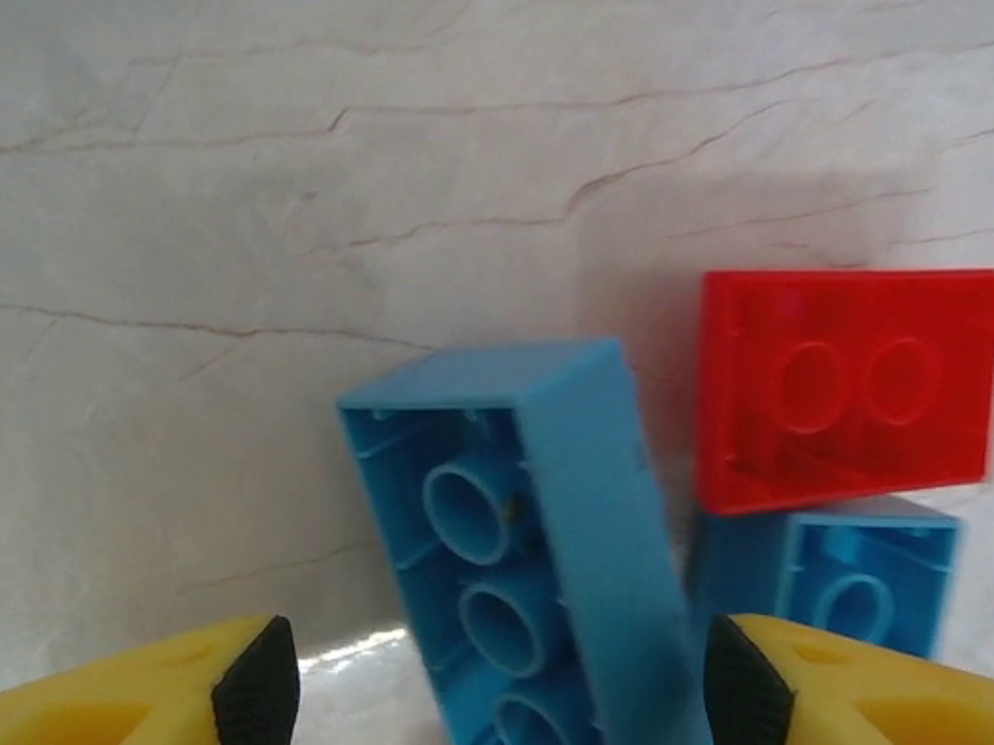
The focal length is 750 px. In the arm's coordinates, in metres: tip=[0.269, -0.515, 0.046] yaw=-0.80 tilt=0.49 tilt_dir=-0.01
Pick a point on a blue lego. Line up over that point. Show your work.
Blue lego: pixel (499, 455)
Spot straight below the gripper: (501, 654)
Offset right in the image: about -0.001 m
Offset up in the image: about 0.026 m
Image right, in the arm's axes = (cos(yaw), sin(yaw)) = (cos(-0.80), sin(-0.80)) = (0.697, -0.717)
Image up, in the arm's axes = (-sin(yaw), cos(yaw)) = (0.717, 0.697)
Move = offset right * image right + offset up * image up = -0.001 * (0.697, -0.717) + 0.026 * (0.717, 0.697) = (0.018, 0.019) m
Target = tip + move = (0.269, -0.515) + (0.018, 0.019) = (0.287, -0.496) m
Length of the move = sqrt(0.018^2 + 0.019^2) = 0.026 m
Lined up before moving (within 0.02 m)? 0.026 >= 0.02, so no
